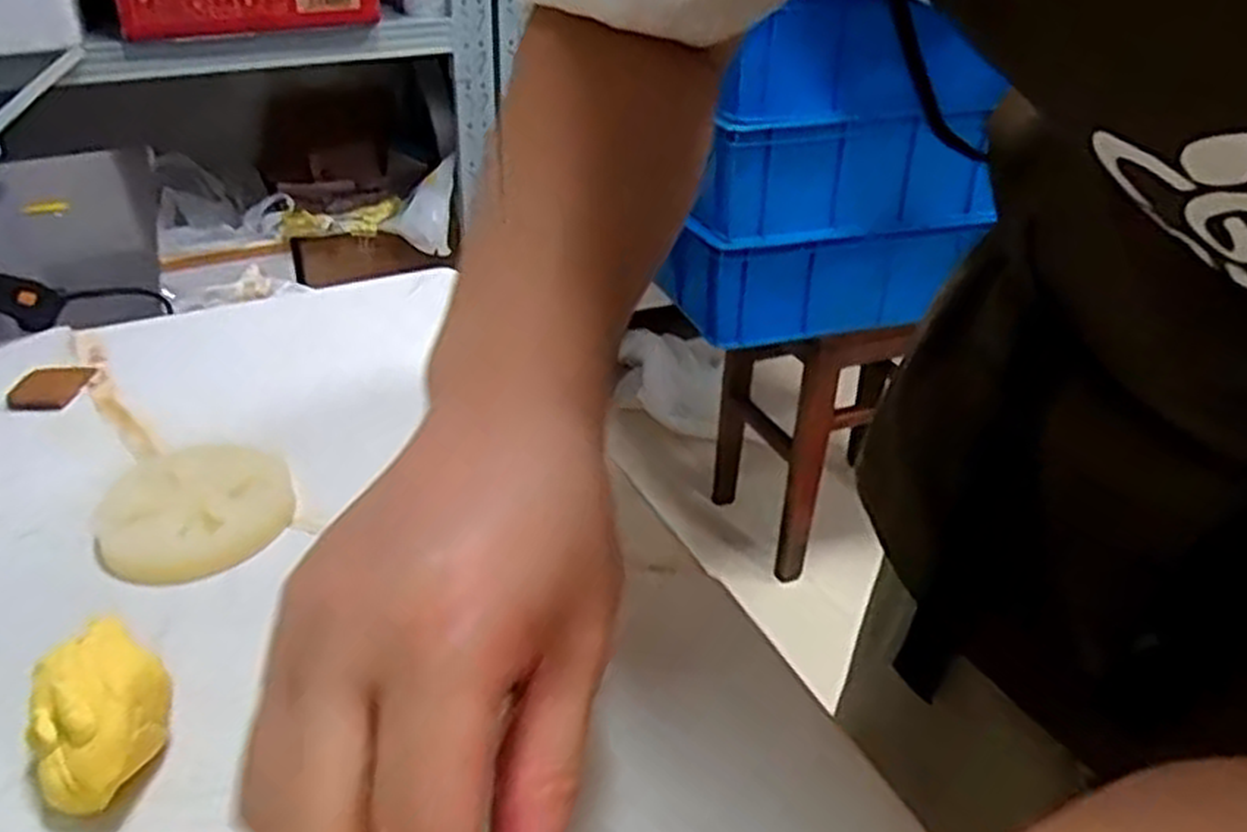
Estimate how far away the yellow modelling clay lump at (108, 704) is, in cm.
28.5
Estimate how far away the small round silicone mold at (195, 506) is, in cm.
39.4
